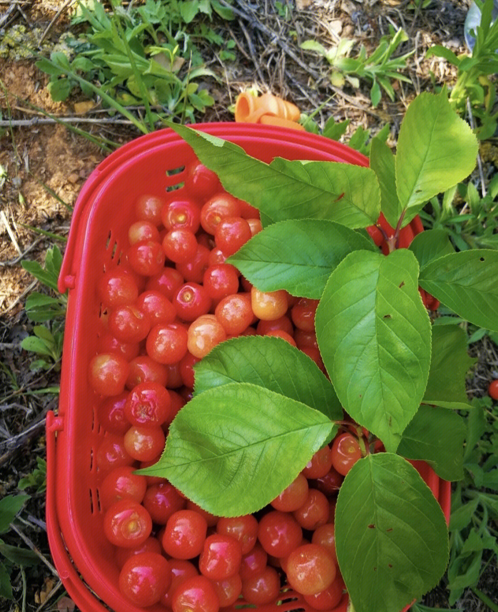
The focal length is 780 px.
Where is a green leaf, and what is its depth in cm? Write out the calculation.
Position in the image: (291, 182)
Opposite edges: (166, 121), (379, 210)
Size in the image = √((379 - 166)² + (210 - 121)²) = 231 px
Real size ≈ 10.6 cm
Distance from the camera = focal length · real size / size in the image = 780 · 10.6 / 231 = 35.8 cm
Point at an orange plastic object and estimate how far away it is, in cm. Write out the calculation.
Position in the image: (266, 110)
Opposite edges: (235, 104), (299, 117)
Size in the image = √((299 - 235)² + (117 - 104)²) = 65 px
Real size ≈ 4.4 cm
Distance from the camera = focal length · real size / size in the image = 780 · 4.4 / 65 = 52.8 cm
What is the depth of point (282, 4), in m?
0.595
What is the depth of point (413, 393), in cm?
31.7
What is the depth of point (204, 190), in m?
0.458
